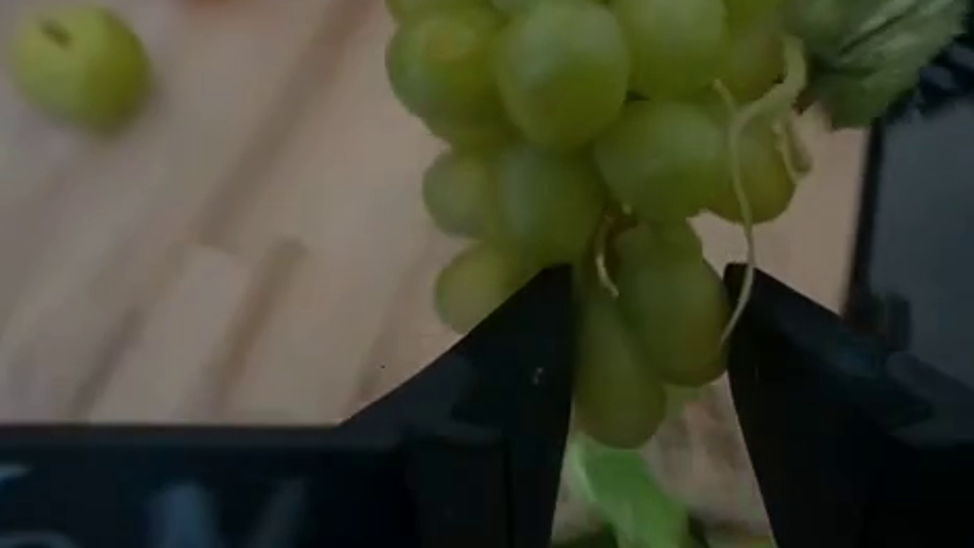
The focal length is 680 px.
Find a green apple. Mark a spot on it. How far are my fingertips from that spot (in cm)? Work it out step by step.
Where the fingertips would meet: at (652, 300), depth ≈ 11.0 cm
Green apple: at (76, 57), depth ≈ 40.8 cm
Ahead = object depth - fingertip depth = 40.8 - 11.0 = 29.8 cm
Right of the fingertips ≈ -32.3 cm
Down from the fingertips ≈ -9.5 cm
Total distance = √(ahead² + right² + down²) = √(29.8² + (-32.3)² + (-9.5)²) = 45.0 cm
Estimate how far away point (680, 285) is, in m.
0.104
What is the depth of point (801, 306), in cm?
8.7
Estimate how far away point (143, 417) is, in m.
0.404
